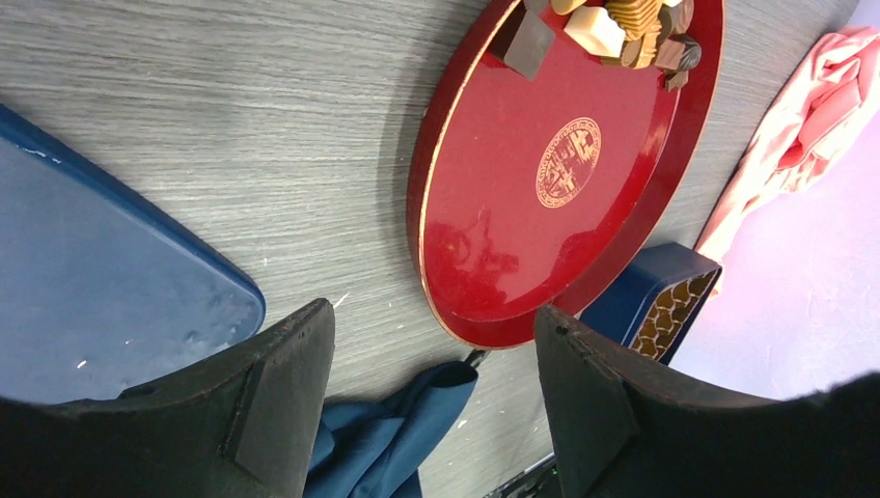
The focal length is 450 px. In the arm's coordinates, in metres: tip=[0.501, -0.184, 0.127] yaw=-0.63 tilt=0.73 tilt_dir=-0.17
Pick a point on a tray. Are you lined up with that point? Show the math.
Tray: at (518, 246)
Going straight down, the gripper lands at: (302, 199)
Error right in the image ~ 0.159 m
Error up in the image ~ -0.087 m
Image right, in the arm's axes = (cos(yaw), sin(yaw)) = (cos(-0.63), sin(-0.63)) = (0.808, -0.589)
Image up, in the arm's axes = (-sin(yaw), cos(yaw)) = (0.589, 0.808)
Move = error right * image right + error up * image up = 0.159 * (0.808, -0.589) + (-0.087) * (0.589, 0.808) = (0.077, -0.164) m
Goal = tip + move = (0.501, -0.184) + (0.077, -0.164) = (0.578, -0.348) m
Distance to move = sqrt(0.077**2 + (-0.164)**2) = 0.181 m
Lined up (within 0.02 m)? 0.181 >= 0.02, so no
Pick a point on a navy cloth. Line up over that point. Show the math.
Navy cloth: at (377, 440)
Going straight down, the gripper lands at: (302, 199)
Error right in the image ~ 0.014 m
Error up in the image ~ -0.180 m
Image right, in the arm's axes = (cos(yaw), sin(yaw)) = (cos(-0.63), sin(-0.63)) = (0.808, -0.589)
Image up, in the arm's axes = (-sin(yaw), cos(yaw)) = (0.589, 0.808)
Move = error right * image right + error up * image up = 0.014 * (0.808, -0.589) + (-0.180) * (0.589, 0.808) = (-0.095, -0.154) m
Goal = tip + move = (0.501, -0.184) + (-0.095, -0.154) = (0.406, -0.338) m
Distance to move = sqrt((-0.095)**2 + (-0.154)**2) = 0.181 m
Lined up already (within 0.02 m)? 0.181 >= 0.02, so no
